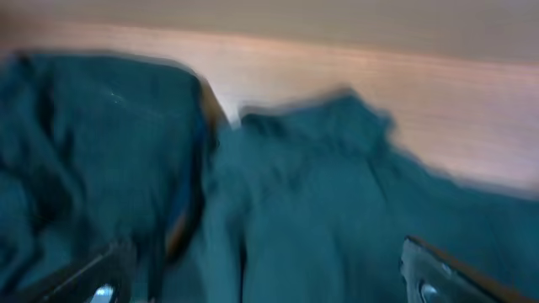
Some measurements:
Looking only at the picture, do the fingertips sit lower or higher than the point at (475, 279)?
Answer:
higher
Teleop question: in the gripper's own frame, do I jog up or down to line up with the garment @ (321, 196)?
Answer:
down
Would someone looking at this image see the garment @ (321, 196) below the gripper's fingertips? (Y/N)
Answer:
N
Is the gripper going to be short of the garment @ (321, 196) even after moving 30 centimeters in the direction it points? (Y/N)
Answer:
N
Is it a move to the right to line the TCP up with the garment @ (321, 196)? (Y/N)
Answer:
Y
